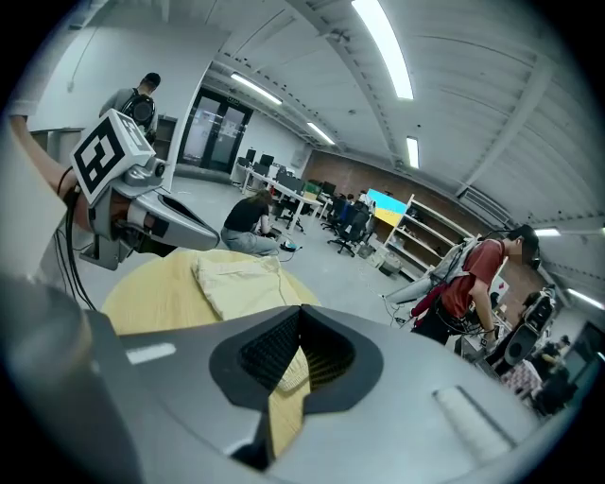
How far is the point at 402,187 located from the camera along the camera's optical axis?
147.38 inches

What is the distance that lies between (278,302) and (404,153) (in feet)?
14.45

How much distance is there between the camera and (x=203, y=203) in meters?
2.41

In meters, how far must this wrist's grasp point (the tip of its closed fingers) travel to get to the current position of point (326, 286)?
1.84

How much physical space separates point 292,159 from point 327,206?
101.90 inches

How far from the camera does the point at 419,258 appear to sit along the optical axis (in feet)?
10.80

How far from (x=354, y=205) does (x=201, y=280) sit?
2851mm

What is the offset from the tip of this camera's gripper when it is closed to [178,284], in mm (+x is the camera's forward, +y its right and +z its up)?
(182, -309, -70)

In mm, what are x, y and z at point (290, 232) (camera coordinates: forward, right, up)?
(2800, -224, 76)

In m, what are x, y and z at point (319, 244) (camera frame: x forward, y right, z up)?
(3.007, 0.357, -0.179)

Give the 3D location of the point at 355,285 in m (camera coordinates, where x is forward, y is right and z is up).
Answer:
(2.137, 0.855, -0.782)

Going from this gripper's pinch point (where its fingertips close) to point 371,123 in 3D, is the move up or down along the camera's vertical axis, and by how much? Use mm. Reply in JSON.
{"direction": "up", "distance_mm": 2550}

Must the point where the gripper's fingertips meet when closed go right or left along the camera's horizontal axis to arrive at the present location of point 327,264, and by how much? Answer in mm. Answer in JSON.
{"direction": "right", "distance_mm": 436}

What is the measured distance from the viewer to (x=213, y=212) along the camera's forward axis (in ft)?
7.54

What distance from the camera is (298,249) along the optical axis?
8.007 feet

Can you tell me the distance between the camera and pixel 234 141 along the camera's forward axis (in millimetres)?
4068

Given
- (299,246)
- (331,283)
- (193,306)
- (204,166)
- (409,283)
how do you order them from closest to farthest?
(193,306), (331,283), (299,246), (409,283), (204,166)

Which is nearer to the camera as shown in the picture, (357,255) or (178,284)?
(178,284)

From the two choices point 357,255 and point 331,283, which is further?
point 357,255

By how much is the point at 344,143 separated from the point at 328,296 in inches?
198.90

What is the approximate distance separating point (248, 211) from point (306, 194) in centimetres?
143.5

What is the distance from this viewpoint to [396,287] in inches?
102.47

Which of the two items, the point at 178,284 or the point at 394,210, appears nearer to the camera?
the point at 178,284

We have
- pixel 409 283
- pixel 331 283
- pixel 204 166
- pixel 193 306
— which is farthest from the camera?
pixel 204 166

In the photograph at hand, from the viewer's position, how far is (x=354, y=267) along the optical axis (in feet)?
8.66

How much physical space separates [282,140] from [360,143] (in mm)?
2942

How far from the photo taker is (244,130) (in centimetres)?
400.2
